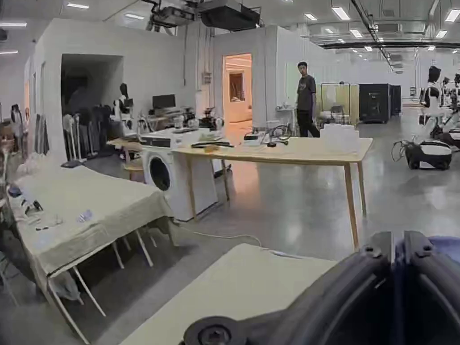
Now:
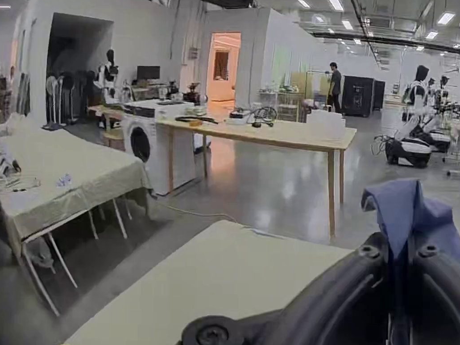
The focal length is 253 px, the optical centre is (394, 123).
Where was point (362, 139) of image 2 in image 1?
[382, 146]
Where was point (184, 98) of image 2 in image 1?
[200, 124]
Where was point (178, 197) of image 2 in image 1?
[201, 221]
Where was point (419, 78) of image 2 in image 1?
[432, 79]
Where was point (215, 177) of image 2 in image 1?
[238, 199]
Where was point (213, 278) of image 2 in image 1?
[234, 302]
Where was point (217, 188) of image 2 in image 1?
[240, 209]
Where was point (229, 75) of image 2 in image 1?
[245, 95]
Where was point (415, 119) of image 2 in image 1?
[432, 121]
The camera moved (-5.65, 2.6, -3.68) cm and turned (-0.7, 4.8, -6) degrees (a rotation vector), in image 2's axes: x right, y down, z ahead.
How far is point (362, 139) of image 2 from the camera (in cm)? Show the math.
In image 1: (382, 146)
Lens distortion: small
Without the rotation = (382, 146) rotated by (0.7, -4.8, 6) degrees = (358, 141)
Parallax in x = 358 - 362 = -4 px, too small to triangulate
Depth ~ 542.6 cm
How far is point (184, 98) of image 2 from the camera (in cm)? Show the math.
In image 1: (200, 124)
Lens distortion: too large to triangulate
Depth ~ 285.7 cm
